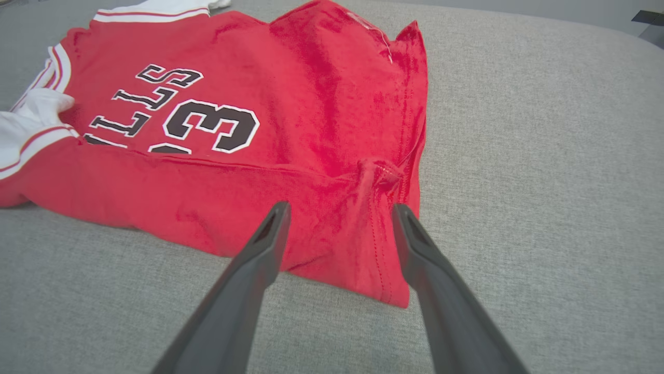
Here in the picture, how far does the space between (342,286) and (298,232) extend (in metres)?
0.043

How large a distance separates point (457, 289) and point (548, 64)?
0.292m

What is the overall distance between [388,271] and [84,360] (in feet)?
0.698

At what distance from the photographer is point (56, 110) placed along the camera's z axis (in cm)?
21.1

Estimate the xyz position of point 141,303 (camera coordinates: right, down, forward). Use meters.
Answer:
(-0.129, 0.080, 0.169)

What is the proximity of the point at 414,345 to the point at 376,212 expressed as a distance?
8.3 cm

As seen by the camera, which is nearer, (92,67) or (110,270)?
(110,270)

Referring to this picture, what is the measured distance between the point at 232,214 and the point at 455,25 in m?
0.307

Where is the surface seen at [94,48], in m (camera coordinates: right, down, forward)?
(-0.271, -0.158, 0.277)

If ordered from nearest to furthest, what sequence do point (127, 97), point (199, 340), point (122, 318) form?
1. point (199, 340)
2. point (122, 318)
3. point (127, 97)

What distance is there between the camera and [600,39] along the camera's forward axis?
27.1 centimetres

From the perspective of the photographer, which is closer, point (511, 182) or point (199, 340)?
point (199, 340)

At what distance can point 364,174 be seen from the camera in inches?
6.28

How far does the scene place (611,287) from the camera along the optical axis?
0.155 metres

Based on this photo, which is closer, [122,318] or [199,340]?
[199,340]

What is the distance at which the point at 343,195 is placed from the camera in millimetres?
169

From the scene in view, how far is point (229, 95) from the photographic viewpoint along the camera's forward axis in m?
0.230

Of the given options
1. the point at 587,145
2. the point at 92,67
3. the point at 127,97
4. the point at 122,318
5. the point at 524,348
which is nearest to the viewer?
the point at 524,348

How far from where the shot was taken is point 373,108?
0.703 feet

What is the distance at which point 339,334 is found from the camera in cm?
15.5

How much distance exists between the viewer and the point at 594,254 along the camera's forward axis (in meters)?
0.163

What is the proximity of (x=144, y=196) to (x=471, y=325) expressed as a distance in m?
0.218

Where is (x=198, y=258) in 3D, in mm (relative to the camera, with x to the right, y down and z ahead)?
(-92, 51, 176)
